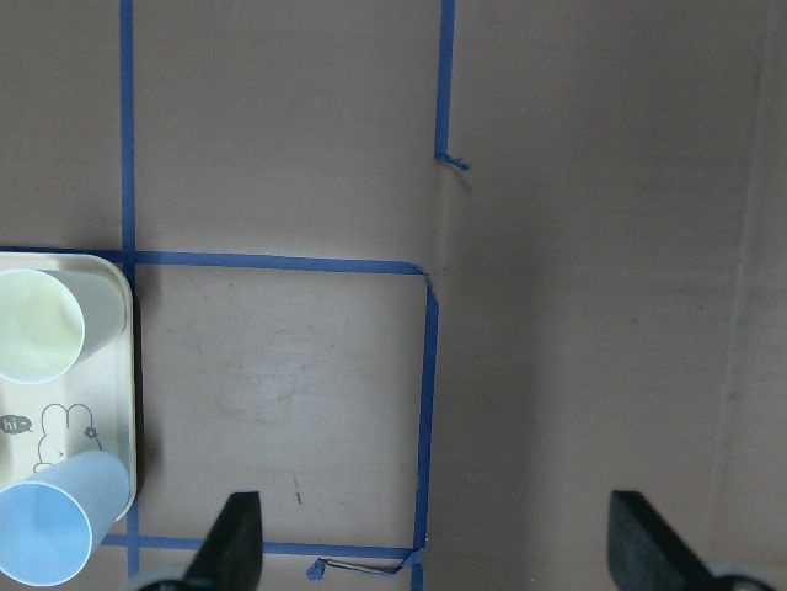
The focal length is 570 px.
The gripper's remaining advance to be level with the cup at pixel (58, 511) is 11 inches.
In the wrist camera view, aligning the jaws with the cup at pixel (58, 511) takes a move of 11 inches left and 6 inches down.
